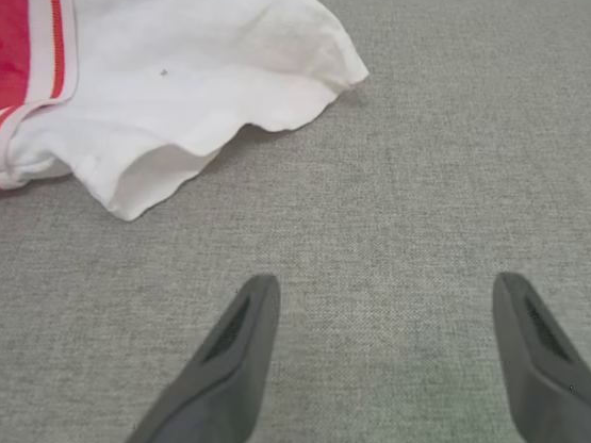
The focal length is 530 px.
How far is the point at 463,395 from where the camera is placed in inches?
5.68

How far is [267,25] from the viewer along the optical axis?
0.666 feet

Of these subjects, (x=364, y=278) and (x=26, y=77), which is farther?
(x=26, y=77)

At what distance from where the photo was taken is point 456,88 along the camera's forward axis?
237 millimetres

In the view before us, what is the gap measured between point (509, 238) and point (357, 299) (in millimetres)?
59

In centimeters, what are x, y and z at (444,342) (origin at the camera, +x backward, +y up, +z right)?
(-15.4, -3.6, 4.4)

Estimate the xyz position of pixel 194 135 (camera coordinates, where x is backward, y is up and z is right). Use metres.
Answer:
(-0.196, 0.031, -0.036)

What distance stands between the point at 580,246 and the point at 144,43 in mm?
182

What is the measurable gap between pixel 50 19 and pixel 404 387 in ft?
0.62

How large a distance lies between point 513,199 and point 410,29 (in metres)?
0.13

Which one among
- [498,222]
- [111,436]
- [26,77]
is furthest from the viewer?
[26,77]

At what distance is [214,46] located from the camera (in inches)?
8.27

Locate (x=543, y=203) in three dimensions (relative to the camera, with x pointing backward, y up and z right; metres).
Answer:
(-0.186, 0.006, 0.093)

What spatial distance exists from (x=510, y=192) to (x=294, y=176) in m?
0.08

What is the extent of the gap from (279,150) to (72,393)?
107 millimetres

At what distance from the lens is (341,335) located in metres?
0.16

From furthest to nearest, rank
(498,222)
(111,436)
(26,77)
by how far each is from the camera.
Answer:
(26,77), (498,222), (111,436)

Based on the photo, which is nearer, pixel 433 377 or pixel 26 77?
pixel 433 377

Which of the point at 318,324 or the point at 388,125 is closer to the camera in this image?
the point at 318,324

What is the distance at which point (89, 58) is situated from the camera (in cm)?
21.8

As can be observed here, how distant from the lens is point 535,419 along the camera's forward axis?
0.08m

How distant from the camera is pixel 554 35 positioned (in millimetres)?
274

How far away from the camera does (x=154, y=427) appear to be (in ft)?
0.26
